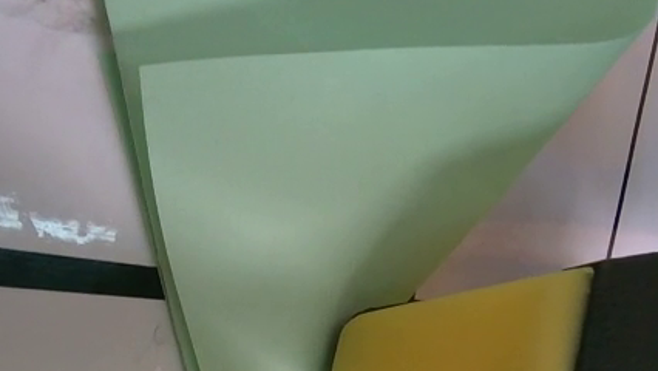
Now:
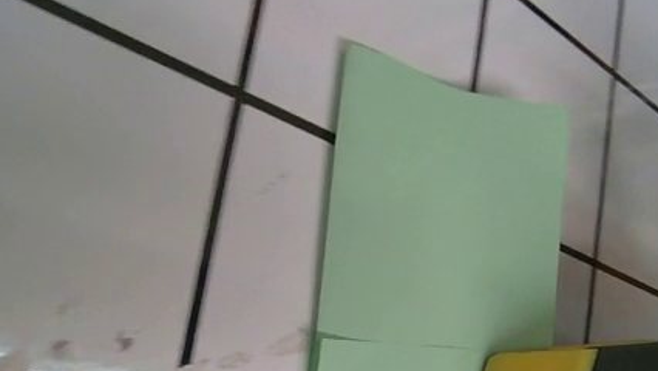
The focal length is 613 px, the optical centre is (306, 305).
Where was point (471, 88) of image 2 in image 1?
out of view
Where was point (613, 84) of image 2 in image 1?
out of view
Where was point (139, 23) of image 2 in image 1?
out of view
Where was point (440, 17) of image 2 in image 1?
out of view
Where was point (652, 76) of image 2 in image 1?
out of view
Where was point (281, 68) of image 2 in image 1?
out of view
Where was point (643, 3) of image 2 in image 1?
out of view
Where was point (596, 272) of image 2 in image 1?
out of view
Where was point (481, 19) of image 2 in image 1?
out of view
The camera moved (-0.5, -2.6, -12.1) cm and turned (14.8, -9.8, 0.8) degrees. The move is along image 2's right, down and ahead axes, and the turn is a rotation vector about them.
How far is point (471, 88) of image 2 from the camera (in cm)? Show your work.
In image 1: out of view, so can't triangulate
Estimated depth ~ 24.6 cm
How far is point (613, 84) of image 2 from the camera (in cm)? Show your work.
In image 1: out of view, so can't triangulate
Estimated depth ~ 30.9 cm
